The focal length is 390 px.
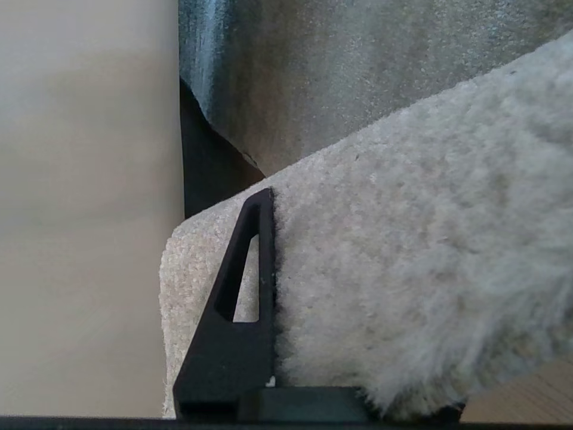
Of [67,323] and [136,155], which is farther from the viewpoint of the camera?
[67,323]

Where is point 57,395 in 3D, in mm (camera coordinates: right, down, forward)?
(-217, 170, 350)

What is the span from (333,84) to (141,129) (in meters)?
0.156

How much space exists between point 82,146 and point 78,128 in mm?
11

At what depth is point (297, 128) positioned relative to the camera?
360 mm

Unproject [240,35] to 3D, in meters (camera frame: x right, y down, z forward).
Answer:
(-0.047, -0.182, 0.387)

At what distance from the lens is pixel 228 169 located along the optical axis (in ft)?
1.747

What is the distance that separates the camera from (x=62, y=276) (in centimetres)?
26.3

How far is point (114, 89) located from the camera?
20.9 cm

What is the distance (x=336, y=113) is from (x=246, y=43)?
139 mm

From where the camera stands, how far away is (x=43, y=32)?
17.2cm

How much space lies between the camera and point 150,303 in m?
0.350

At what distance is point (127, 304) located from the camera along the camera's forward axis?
328 mm

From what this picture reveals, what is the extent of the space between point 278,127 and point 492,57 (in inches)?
8.25

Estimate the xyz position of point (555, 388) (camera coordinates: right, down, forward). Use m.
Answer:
(0.171, 0.110, 0.250)

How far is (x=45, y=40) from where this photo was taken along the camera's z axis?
174mm

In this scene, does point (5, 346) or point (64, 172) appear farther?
point (5, 346)

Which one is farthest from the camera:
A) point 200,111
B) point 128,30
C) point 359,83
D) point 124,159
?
point 200,111

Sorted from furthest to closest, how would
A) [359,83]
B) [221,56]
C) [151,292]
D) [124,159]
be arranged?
[221,56], [151,292], [359,83], [124,159]

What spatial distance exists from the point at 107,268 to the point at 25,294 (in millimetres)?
56

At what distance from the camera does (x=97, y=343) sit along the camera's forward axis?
13.22 inches

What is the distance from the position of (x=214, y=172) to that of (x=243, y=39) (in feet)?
0.745

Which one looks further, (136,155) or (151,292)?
(151,292)
